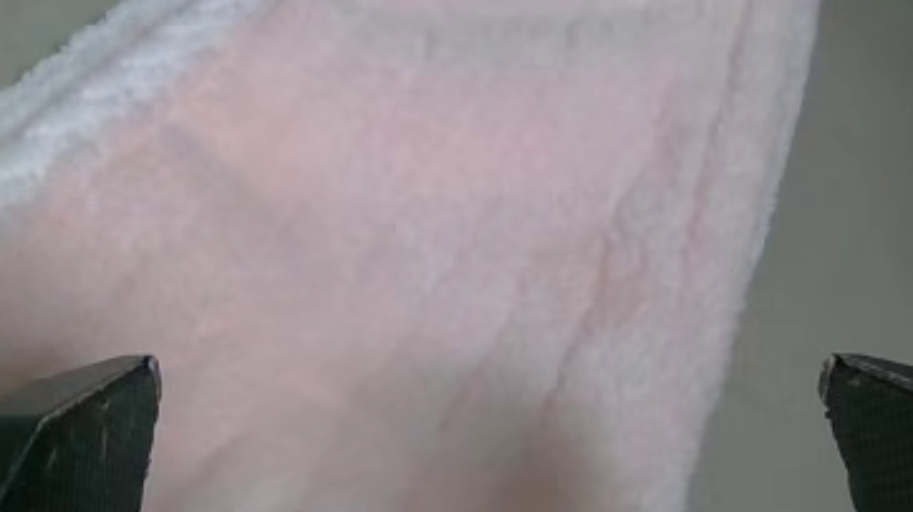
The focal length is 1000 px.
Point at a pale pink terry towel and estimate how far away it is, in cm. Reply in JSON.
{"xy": [414, 170], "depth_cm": 16.1}
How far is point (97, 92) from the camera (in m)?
0.146
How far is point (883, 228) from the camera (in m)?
0.236
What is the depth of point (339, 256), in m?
0.145
